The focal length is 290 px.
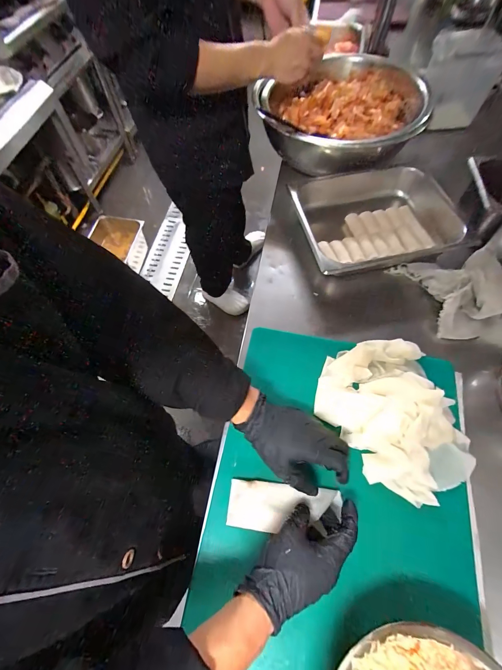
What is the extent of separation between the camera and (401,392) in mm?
431

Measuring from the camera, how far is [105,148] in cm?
196.2

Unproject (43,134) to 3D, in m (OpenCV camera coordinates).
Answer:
(-1.005, -0.974, 1.418)

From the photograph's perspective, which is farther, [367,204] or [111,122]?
[111,122]

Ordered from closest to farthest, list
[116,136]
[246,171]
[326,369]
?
1. [326,369]
2. [246,171]
3. [116,136]

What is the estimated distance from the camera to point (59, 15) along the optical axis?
1.41m

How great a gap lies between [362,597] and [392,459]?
0.17 metres

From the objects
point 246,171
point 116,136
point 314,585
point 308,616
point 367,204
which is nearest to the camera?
point 314,585

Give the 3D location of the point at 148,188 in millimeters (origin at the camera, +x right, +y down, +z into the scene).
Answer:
(-796, -1135, 2266)

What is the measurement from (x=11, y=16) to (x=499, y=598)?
7.826ft

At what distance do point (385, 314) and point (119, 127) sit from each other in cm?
238.0

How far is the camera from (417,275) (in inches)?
23.28

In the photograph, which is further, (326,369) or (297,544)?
(326,369)

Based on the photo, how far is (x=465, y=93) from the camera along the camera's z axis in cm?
85.8

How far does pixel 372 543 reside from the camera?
0.38 metres

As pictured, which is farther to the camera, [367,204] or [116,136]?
[116,136]

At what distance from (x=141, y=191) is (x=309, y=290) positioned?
2.23 m

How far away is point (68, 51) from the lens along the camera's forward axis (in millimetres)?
1485

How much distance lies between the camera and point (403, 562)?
375 mm

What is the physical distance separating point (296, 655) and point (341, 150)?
85.3 cm

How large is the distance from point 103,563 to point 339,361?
0.39m

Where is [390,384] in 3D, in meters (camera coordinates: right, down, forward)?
(0.211, 0.076, 0.443)

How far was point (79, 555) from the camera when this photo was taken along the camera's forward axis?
9.48 inches
